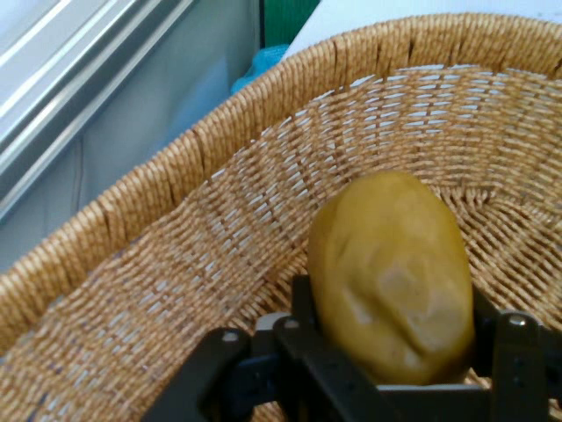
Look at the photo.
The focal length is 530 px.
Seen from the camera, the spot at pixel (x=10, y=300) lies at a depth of 17.1cm.
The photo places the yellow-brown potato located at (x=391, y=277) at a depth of 14.6cm.
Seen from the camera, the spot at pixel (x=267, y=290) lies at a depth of 24.5cm.
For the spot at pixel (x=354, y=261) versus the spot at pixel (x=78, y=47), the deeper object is the spot at pixel (x=78, y=47).
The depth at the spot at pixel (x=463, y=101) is 25.4cm.
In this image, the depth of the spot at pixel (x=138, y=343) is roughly 21.9cm.
